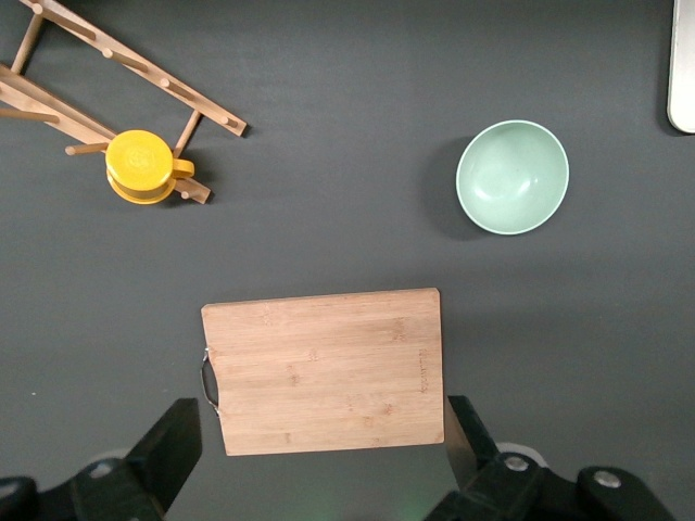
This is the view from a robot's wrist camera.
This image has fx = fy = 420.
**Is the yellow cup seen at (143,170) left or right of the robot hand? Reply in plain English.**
Left, that's it.

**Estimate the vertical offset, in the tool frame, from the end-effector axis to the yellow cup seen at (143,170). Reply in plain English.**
Move the gripper 138 millimetres up.

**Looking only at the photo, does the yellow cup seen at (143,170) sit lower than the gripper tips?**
No.

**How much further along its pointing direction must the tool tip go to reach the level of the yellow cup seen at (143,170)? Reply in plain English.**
About 302 millimetres.

